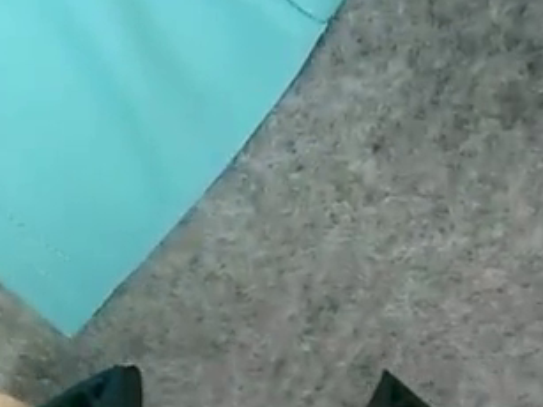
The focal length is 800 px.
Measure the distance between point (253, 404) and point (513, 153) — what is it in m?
0.095

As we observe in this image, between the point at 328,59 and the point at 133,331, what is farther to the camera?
the point at 133,331

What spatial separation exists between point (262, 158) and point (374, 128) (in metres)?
0.027

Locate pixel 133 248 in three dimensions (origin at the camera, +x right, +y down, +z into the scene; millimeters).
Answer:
(-35, 11, 200)

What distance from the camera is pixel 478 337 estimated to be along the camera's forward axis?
0.212m

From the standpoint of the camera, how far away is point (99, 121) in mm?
186

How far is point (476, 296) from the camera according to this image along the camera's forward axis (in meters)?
0.208

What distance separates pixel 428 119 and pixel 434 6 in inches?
0.99

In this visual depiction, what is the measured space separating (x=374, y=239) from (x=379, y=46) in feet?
0.156

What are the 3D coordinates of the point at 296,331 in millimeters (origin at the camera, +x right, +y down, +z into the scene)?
(7, 34, 212)

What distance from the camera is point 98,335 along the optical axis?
21.1cm

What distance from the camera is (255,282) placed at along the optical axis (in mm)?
206

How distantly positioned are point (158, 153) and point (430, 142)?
0.209 feet

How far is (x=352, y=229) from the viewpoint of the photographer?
19.9 cm

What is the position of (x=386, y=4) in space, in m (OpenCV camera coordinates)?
(0.024, -0.042, 0.178)

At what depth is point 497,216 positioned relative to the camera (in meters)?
0.199

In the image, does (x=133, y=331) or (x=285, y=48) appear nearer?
(x=285, y=48)

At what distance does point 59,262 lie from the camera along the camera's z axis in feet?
0.662

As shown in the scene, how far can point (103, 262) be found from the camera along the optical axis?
0.202m

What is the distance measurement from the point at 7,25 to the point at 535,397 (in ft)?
0.540
